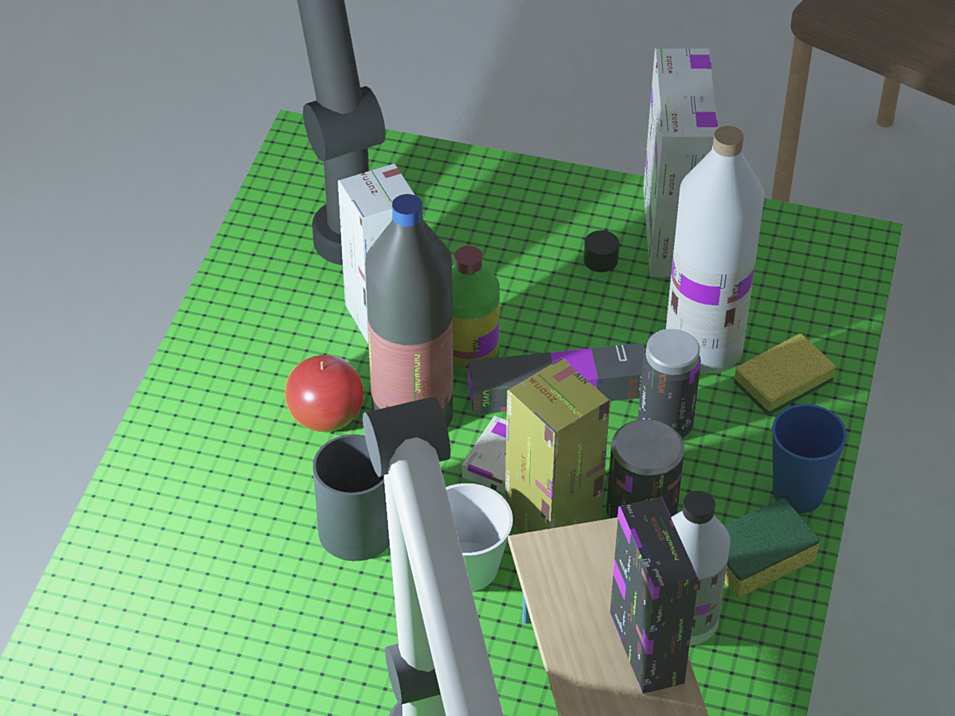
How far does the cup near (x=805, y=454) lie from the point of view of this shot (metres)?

About 2.25m.

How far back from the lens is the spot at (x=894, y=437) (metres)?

About 3.11m.

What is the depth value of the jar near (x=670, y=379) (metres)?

About 2.22m.

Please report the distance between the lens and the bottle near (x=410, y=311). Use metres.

About 2.15m.

